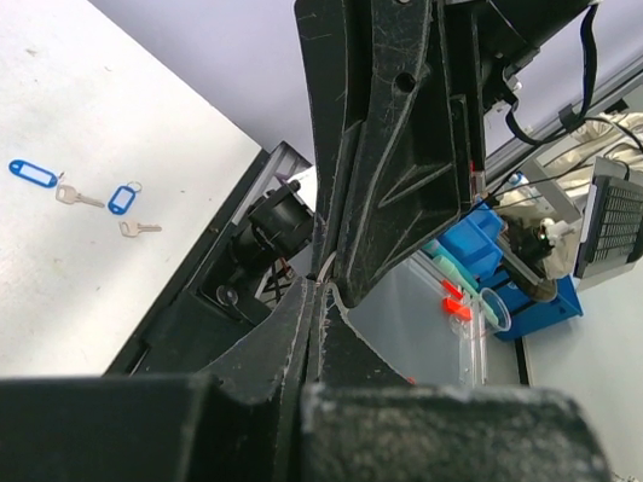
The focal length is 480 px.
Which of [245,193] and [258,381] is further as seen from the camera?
[245,193]

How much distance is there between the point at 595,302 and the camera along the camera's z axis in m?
2.61

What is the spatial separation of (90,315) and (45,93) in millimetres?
306

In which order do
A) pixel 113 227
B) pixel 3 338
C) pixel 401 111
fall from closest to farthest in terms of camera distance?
pixel 401 111 → pixel 3 338 → pixel 113 227

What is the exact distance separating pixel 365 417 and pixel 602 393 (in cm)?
272.9

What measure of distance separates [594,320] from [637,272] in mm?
350

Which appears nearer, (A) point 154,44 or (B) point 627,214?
(B) point 627,214

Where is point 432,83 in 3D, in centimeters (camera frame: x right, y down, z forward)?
(4.4, -6.2, 18.5)

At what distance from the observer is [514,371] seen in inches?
106.37

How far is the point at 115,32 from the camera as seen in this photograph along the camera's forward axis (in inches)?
29.66

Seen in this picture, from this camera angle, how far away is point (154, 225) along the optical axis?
603 millimetres

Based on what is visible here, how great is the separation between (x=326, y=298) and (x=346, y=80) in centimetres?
9.6

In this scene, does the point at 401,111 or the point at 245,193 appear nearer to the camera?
the point at 401,111

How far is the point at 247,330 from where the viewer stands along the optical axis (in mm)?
611

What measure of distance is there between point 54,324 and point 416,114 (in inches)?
16.67

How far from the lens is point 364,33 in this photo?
187mm

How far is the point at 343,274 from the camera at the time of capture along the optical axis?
0.511 ft

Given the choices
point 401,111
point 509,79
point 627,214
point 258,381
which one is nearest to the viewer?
point 258,381

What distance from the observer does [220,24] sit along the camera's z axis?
0.78 m

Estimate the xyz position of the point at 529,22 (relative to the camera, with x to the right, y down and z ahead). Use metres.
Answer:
(0.107, -0.112, 0.238)

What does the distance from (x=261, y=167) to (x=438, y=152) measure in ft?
2.12

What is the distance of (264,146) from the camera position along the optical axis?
35.50 inches

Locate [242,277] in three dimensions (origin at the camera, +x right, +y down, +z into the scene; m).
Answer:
(-0.106, 0.048, 0.641)
